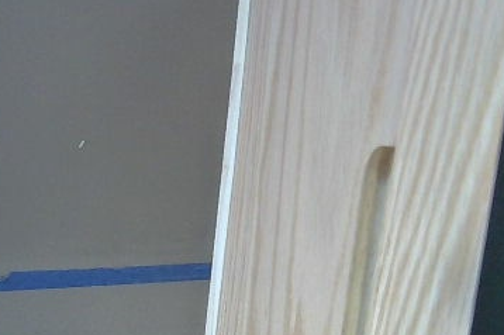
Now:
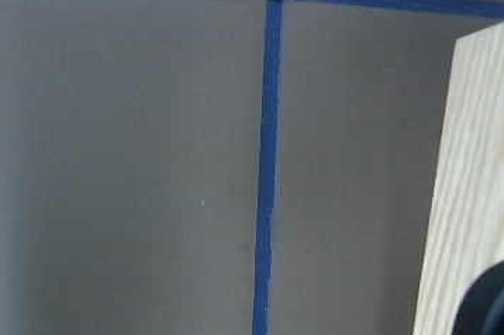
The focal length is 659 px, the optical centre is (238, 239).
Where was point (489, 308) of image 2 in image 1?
moved
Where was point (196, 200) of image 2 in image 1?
out of view
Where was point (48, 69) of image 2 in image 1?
out of view
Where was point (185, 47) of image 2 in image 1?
out of view
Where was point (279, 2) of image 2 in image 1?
out of view
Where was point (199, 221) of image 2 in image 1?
out of view
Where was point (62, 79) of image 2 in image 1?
out of view
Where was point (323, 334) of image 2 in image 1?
out of view
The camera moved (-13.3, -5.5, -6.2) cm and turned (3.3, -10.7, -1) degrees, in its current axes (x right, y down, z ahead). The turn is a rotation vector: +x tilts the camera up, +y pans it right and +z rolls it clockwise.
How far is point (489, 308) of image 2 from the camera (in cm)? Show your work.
In image 1: it moved, so can't triangulate
Estimated depth ≈ 13.4 cm
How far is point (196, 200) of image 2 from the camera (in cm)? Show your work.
In image 1: out of view, so can't triangulate
Estimated depth ≈ 37.5 cm
